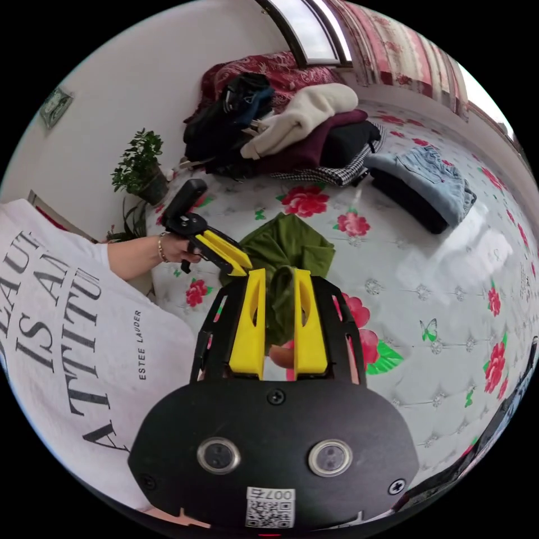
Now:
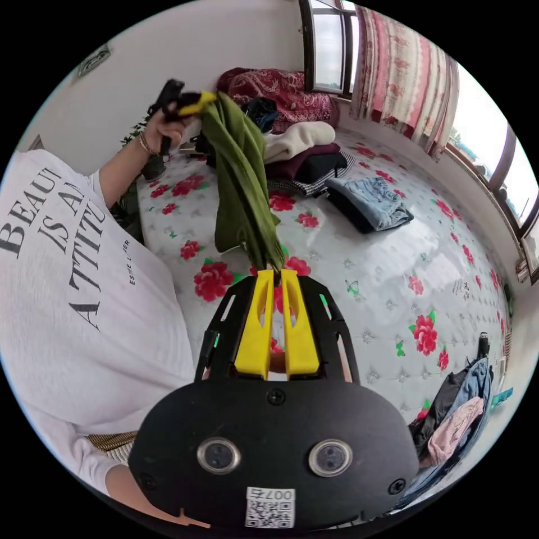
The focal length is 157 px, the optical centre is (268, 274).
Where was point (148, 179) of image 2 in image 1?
[153, 204]
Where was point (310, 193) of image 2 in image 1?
[347, 181]
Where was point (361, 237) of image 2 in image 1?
[433, 240]
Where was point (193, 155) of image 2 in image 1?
[195, 167]
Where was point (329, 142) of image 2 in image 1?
[353, 108]
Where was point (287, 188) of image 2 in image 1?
[313, 180]
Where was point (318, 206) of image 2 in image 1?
[362, 198]
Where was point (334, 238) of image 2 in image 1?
[398, 249]
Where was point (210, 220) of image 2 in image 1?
hidden
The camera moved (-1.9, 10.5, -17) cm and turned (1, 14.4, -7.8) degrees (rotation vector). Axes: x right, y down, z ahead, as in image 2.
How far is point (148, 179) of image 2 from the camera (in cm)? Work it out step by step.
In image 1: (153, 204)
Lens distortion: too large to triangulate
Depth by eye ≈ 76.6 cm
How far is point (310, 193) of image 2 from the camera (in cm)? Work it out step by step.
In image 1: (347, 181)
Lens distortion: too large to triangulate
Depth by eye ≈ 56.2 cm
